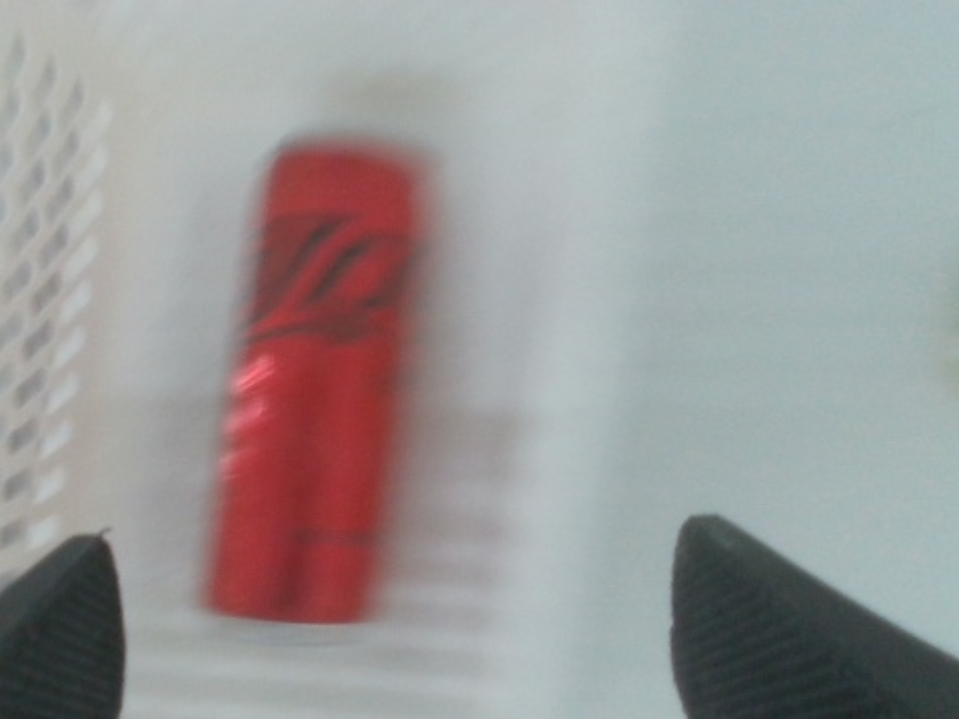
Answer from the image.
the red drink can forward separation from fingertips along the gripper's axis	14 centimetres.
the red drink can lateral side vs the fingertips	Left.
